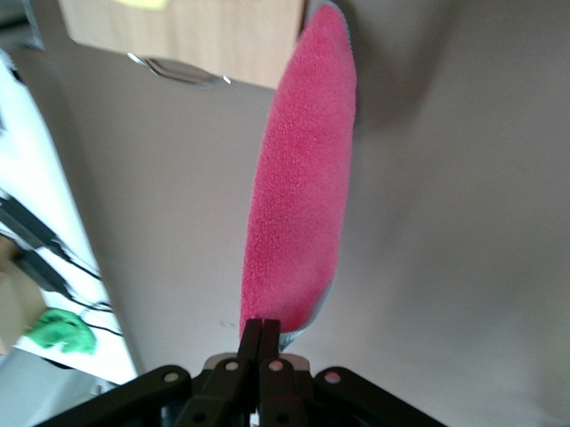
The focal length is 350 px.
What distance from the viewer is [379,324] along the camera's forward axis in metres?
0.55

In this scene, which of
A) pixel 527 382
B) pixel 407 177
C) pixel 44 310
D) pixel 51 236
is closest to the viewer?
pixel 407 177

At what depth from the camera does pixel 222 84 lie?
357 mm

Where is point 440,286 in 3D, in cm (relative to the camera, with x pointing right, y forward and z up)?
(20.6, 46.2, -9.7)

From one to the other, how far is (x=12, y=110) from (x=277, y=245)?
0.49 meters

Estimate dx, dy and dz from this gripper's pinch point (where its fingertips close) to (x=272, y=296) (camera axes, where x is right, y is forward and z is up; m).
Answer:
(0.004, 0.002, 0.020)

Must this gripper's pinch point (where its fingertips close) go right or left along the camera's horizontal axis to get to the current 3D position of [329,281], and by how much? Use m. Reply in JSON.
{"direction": "right", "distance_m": 0.032}

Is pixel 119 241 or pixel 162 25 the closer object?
pixel 162 25

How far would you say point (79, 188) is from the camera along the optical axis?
1.729ft

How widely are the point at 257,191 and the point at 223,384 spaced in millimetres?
105

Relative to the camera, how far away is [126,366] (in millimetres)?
1002

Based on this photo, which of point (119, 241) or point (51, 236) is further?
point (51, 236)

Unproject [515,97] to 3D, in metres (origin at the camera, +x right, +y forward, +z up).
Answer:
(0.196, 0.294, 0.101)

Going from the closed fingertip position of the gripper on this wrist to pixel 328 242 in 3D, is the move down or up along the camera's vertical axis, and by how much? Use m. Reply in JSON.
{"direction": "up", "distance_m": 0.045}

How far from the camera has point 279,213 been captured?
0.18m

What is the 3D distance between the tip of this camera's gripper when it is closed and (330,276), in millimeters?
46

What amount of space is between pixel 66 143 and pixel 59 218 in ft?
0.61

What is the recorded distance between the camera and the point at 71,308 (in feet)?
2.76

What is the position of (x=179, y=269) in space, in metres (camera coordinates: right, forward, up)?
(-0.188, 0.601, -0.096)

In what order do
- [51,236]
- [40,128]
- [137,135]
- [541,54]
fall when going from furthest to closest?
[51,236]
[40,128]
[137,135]
[541,54]

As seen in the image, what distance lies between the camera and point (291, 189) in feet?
0.59

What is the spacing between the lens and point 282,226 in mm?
176

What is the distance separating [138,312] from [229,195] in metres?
0.46

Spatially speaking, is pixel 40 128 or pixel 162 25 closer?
pixel 162 25

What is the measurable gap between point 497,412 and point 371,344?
0.28m

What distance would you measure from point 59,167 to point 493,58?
56.1cm

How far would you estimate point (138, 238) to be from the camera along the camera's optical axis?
0.57 m
